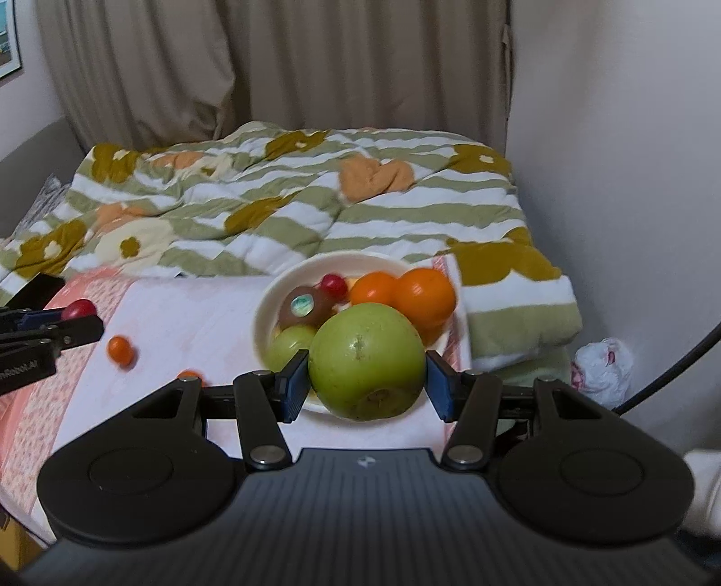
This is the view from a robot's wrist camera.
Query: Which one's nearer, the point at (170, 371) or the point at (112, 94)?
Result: point at (170, 371)
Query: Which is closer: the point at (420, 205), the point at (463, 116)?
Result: point at (420, 205)
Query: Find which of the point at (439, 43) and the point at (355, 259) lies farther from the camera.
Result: point at (439, 43)
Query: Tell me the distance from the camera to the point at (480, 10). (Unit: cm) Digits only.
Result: 92.3
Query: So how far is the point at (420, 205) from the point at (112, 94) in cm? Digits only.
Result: 154.1
